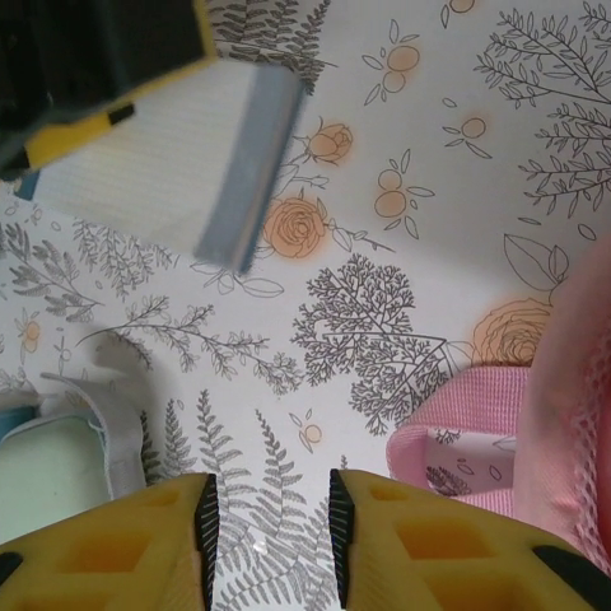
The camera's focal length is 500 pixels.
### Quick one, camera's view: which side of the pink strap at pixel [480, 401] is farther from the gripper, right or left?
right

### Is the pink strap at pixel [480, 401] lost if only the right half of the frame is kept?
no

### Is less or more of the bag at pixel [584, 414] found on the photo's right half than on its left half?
more

